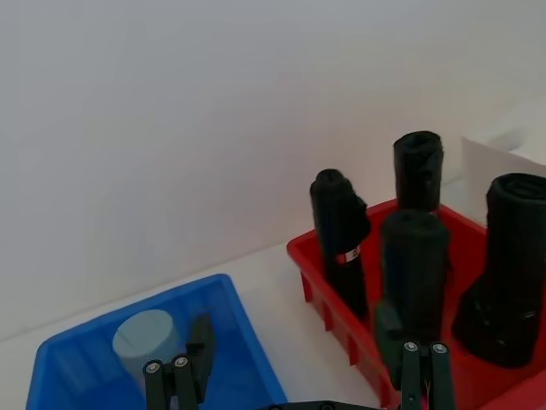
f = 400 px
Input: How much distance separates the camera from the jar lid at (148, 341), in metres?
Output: 0.306 metres
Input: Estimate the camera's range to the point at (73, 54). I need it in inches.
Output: 14.1 inches
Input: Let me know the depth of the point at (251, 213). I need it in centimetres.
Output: 50.5 centimetres
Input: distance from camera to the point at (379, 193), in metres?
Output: 0.568 metres
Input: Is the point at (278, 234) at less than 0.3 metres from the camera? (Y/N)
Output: N
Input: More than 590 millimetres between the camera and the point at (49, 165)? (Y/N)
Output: N
